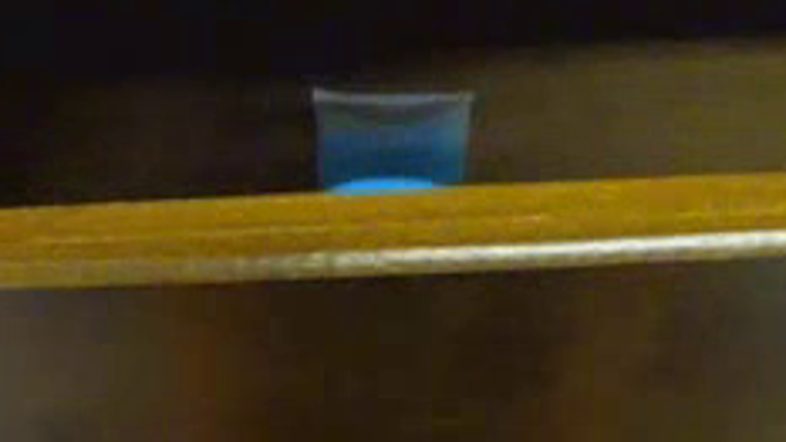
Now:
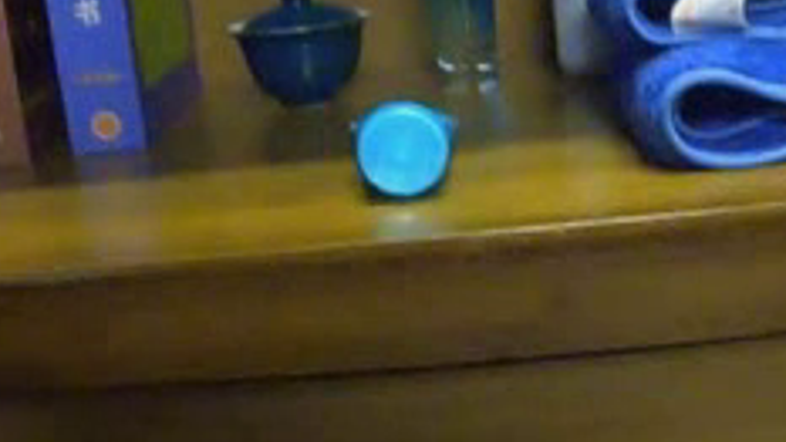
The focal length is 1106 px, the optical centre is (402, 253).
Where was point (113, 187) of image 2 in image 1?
out of view
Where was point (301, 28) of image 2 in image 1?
out of view
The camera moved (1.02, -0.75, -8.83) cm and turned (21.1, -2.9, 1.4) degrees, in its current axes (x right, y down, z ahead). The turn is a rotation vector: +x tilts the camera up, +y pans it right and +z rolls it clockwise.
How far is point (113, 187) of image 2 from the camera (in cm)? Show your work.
Same point in image 1: out of view, so can't triangulate
Depth by eye ≈ 42.7 cm
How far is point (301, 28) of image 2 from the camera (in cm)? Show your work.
Same point in image 1: out of view, so can't triangulate
Depth by eye ≈ 52.9 cm
